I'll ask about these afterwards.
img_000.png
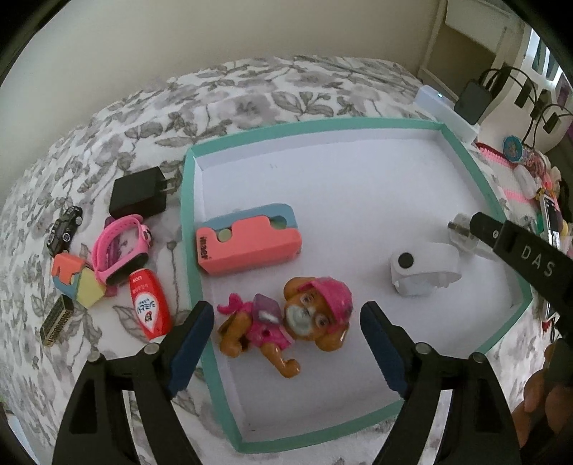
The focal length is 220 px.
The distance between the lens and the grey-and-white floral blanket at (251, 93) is 24.4 cm.
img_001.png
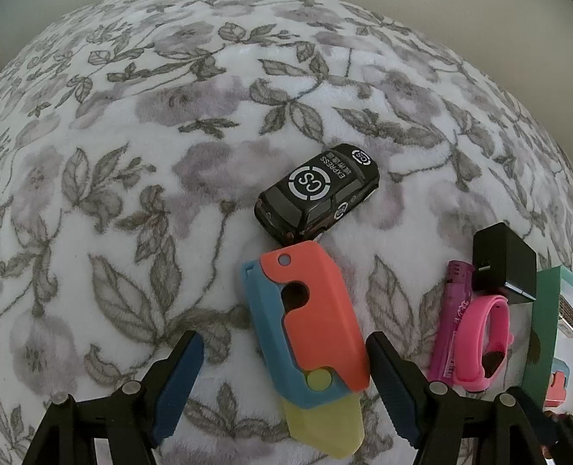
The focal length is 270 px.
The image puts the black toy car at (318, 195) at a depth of 11.4 cm.
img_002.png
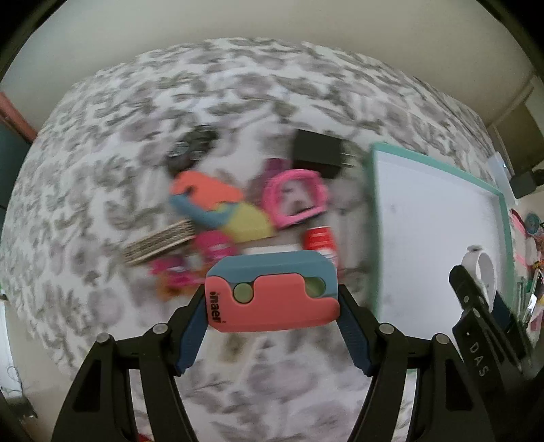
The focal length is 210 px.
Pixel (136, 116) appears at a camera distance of 23.7 cm.
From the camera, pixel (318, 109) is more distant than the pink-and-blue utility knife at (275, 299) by 13.1 cm.
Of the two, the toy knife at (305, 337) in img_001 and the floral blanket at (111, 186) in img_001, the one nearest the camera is the toy knife.
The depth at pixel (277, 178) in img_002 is 18.0 cm.
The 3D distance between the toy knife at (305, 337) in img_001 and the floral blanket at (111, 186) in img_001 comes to 13.7 cm.
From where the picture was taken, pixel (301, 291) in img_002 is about 9.9 cm away.
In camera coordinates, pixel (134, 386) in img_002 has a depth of 15.1 cm.
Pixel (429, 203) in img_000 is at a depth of 17.6 cm.
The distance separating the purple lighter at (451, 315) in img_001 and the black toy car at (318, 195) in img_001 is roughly 9.9 cm.
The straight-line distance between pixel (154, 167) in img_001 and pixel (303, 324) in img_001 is 12.0 cm.
